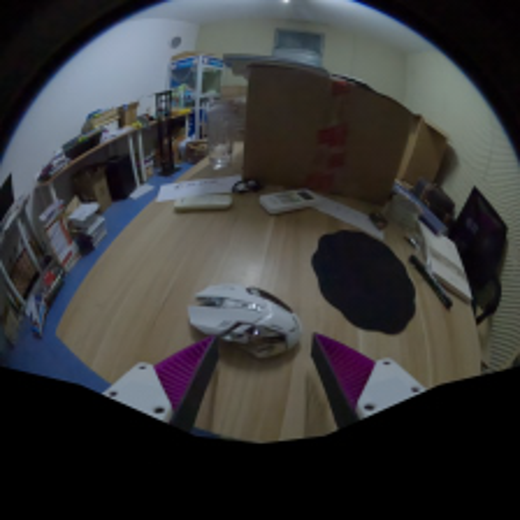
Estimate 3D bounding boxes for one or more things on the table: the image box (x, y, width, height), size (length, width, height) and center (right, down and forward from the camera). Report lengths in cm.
white computer mouse: [188, 283, 114, 75], [12.2, 6.3, 4.0], [-1.8, 6.6, 21.2] cm

